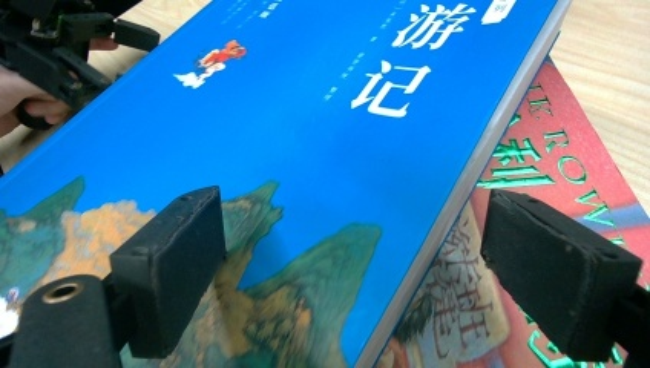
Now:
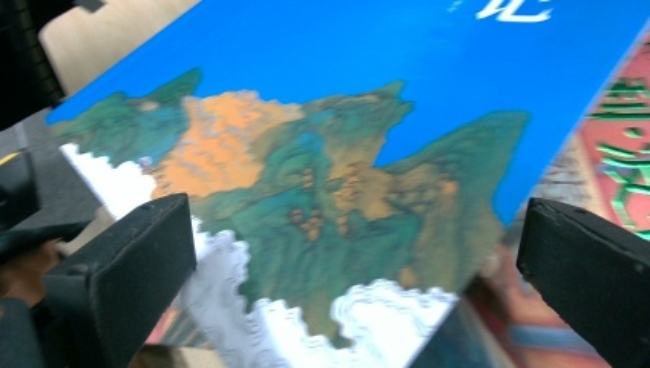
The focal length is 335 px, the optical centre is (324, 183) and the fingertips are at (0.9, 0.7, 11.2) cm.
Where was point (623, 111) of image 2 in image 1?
[517, 175]
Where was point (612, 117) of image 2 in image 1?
[506, 183]
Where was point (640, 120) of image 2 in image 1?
[532, 185]
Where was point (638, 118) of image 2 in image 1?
[531, 183]
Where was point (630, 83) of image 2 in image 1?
[521, 144]
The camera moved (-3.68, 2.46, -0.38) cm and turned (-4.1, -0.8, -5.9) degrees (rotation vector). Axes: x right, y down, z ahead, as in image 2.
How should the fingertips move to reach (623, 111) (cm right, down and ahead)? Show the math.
In image 1: (517, 175)
Lens distortion: small
With the camera's turn undone = (517, 175) rotated by (4.1, 0.8, 5.9) degrees = (525, 171)
Disparity in x = 525 - 623 = -98 px
Pixels from centre = 525 - 324 = 201 px
Depth = (focal length × move right - pixels from centre × move ahead) / disparity = (335 × (-3.68) - 201 × (-0.38)) / (-98) = (-1232.8 - (-76.38)) / (-98) = -1156.42 / (-98) = 11.8 cm
Right of the camera ≈ 10.7 cm
Down from the camera ≈ -2.6 cm
From the fingertips = (right, down, depth) - fingertips = (10.7, -2.6, 11.8) - (0.9, 0.7, 11.2) = (9.8, -3.3, 0.6) cm
Between the fingers? no
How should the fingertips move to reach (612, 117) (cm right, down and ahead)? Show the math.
In image 1: (506, 183)
Lens distortion: small
With the camera's turn undone = (506, 183) rotated by (4.1, 0.8, 5.9) degrees = (512, 178)
Disparity in x = 512 - 612 = -100 px
Pixels from centre = 512 - 324 = 188 px
Depth = (focal length × move right - pixels from centre × move ahead) / disparity = (335 × (-3.68) - 188 × (-0.38)) / (-100) = (-1232.8 - (-71.44)) / (-100) = -1161.36 / (-100) = 11.6 cm
Right of the camera = (x - centre x) × depth / focal length = (612 - 324) × 11.6 / 335 = 10.0 cm
Down from the camera = (y - centre y) × depth / focal length = (117 - 183) × 11.6 / 335 = -2.3 cm
From the fingertips = (right, down, depth) - fingertips = (10.0, -2.3, 11.6) - (0.9, 0.7, 11.2) = (9.1, -3.0, 0.4) cm
Between the fingers? no
